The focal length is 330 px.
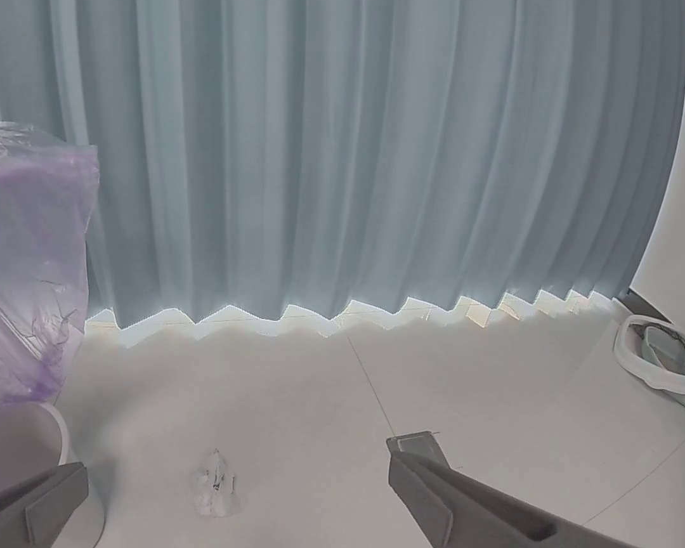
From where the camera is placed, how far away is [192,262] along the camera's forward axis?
2.543 ft

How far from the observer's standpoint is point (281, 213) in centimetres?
78.8

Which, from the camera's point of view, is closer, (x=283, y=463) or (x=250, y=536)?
(x=250, y=536)

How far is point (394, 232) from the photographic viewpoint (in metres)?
0.961

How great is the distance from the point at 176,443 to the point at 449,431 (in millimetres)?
618

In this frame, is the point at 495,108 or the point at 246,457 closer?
the point at 246,457

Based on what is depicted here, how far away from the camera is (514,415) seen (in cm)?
80.1

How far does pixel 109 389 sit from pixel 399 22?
3.706ft

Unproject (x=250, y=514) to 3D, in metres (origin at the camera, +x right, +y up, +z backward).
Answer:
(-0.139, -0.426, -0.476)

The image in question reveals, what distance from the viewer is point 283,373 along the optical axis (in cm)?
80.5

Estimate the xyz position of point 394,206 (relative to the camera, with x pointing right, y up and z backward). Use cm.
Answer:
(14.7, 18.4, -92.5)

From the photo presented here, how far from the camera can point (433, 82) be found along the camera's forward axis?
2.547 feet

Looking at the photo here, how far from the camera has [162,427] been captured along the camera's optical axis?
584mm

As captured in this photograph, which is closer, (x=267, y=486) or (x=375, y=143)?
(x=267, y=486)

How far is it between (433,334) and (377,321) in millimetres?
184

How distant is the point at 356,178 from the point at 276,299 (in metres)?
0.388

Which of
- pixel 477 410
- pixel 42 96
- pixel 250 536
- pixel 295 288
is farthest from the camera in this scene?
pixel 295 288

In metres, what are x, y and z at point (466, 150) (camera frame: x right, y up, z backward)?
(0.346, 0.331, -0.889)

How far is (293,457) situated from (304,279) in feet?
1.627

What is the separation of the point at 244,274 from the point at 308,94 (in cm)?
49.6

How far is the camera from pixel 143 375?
697 millimetres

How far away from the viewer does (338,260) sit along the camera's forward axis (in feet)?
2.959

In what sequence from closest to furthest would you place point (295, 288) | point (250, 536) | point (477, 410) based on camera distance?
point (250, 536) < point (477, 410) < point (295, 288)
